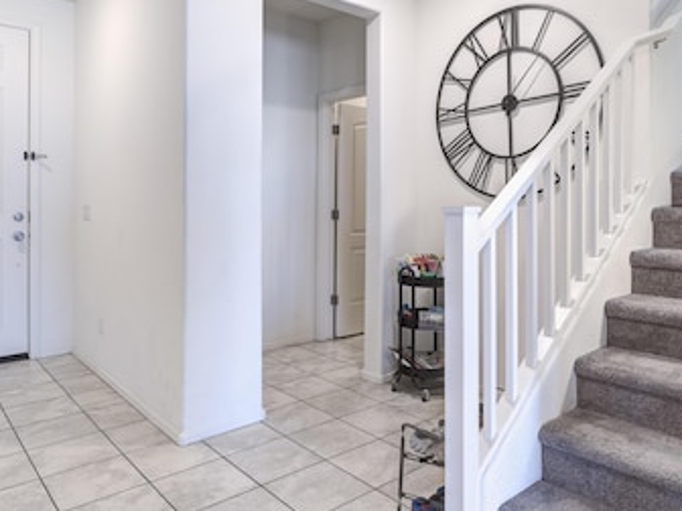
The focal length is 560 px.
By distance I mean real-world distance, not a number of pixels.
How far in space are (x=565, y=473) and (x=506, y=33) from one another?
2.28 meters

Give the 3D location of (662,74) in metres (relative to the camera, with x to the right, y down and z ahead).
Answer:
(1.55, -0.87, 2.52)

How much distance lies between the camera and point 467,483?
1683 mm

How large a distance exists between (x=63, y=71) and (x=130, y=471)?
295 centimetres

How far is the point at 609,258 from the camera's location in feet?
7.42

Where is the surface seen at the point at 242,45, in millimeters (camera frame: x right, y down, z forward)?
(-491, -1064, 2748)

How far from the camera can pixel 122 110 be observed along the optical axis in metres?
3.27

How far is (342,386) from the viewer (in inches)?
138

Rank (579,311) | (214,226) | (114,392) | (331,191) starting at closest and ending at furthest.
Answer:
(579,311)
(214,226)
(114,392)
(331,191)

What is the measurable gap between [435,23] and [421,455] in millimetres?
2573

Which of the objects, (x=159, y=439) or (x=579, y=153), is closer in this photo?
(x=579, y=153)

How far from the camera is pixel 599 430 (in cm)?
188

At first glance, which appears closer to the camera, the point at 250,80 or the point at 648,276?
the point at 648,276

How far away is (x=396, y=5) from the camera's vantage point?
135 inches

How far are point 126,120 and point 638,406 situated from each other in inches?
114

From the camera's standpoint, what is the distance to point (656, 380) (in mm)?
1852

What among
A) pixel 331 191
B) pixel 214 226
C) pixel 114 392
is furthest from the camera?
pixel 331 191

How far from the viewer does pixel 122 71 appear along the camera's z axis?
328 centimetres

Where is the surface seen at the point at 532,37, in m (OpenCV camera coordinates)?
(1.05, -1.20, 2.89)

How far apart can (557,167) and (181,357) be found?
2.07 m

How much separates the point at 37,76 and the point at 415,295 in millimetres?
3045

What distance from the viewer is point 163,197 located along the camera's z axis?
2.83m

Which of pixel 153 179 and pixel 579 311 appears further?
pixel 153 179
